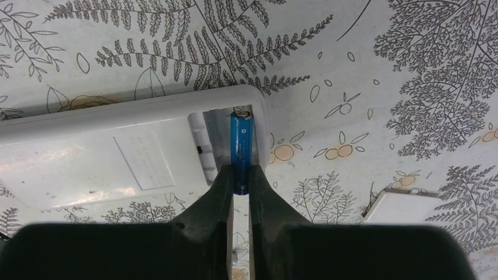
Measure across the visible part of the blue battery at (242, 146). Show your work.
Real span ≈ 4.1 cm
Endpoints: (242, 110), (242, 194)
Span in the image = 194 - 110 = 84 px
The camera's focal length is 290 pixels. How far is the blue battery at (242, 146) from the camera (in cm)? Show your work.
Distance from the camera = focal length · real span / span in the image = 290 · 4.1 / 84 = 14.2 cm
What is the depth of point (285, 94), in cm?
14.3
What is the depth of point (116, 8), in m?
0.111
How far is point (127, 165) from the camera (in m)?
0.140
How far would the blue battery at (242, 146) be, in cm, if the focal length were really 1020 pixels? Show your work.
Distance from the camera = focal length · real span / span in the image = 1020 · 4.1 / 84 = 49.8 cm
